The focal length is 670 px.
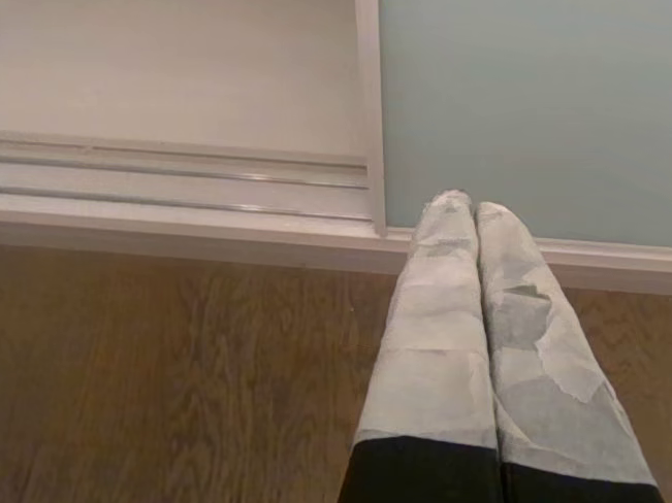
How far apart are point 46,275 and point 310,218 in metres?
0.32

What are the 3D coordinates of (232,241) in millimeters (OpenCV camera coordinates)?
(-114, -11, 780)

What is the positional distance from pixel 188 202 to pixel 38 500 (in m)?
0.34

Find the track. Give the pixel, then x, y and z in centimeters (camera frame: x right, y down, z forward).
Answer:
(55,166), at (-31.7, -9.7, 80.0)

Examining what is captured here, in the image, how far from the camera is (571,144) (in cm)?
54.8

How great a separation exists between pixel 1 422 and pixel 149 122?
1.197 feet

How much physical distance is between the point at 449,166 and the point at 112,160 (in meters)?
0.41

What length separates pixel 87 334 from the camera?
2.556ft

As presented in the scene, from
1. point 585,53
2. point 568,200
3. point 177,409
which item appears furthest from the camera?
point 177,409

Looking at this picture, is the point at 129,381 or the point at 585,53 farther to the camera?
the point at 129,381

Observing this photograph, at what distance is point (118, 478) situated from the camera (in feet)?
2.31

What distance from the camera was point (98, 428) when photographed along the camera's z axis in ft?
2.39

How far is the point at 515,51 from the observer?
18.36 inches

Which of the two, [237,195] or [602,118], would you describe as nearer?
[602,118]

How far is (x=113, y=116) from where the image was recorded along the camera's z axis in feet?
2.68

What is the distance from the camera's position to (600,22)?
0.43 metres

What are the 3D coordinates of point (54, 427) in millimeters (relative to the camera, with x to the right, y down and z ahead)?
(-292, 185, 733)

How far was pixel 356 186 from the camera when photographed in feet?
2.49
